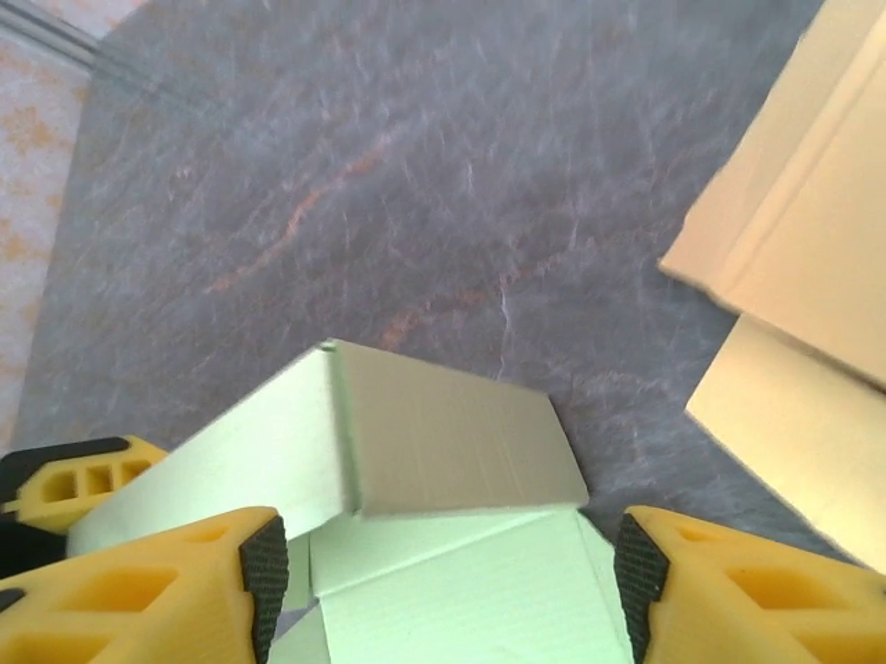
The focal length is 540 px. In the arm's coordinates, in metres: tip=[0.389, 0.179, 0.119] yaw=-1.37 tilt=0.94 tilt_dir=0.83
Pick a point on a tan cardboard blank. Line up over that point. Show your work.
Tan cardboard blank: at (805, 425)
Where the gripper would land: (651, 502)
Gap right in the picture ≈ 0.046 m
Gap up in the picture ≈ 0.021 m
Picture right, in the arm's axes = (cos(yaw), sin(yaw)) = (cos(-1.37), sin(-1.37)) = (0.199, -0.980)
Picture up, in the arm's axes = (-sin(yaw), cos(yaw)) = (0.980, 0.199)
Move = gap right × picture right + gap up × picture up = 0.046 × (0.199, -0.980) + 0.021 × (0.980, 0.199) = (0.030, -0.041) m
Goal = tip + move = (0.389, 0.179) + (0.030, -0.041) = (0.419, 0.138) m
Length of the move = √(0.030² + (-0.041)²) = 0.051 m
Lined up already (within 0.02 m)? 0.051 ≥ 0.02, so no
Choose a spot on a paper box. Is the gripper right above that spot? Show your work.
Paper box: at (425, 487)
Where the gripper would land: (651, 502)
Gap right in the picture ≈ -0.023 m
Gap up in the picture ≈ 0.007 m
Picture right, in the arm's axes = (cos(yaw), sin(yaw)) = (cos(-1.37), sin(-1.37)) = (0.199, -0.980)
Picture up, in the arm's axes = (-sin(yaw), cos(yaw)) = (0.980, 0.199)
Move = gap right × picture right + gap up × picture up = -0.023 × (0.199, -0.980) + 0.007 × (0.980, 0.199) = (0.002, 0.024) m
Goal = tip + move = (0.389, 0.179) + (0.002, 0.024) = (0.391, 0.203) m
Length of the move = √(0.002² + 0.024²) = 0.024 m
Lined up (within 0.02 m)? 0.024 ≥ 0.02, so no
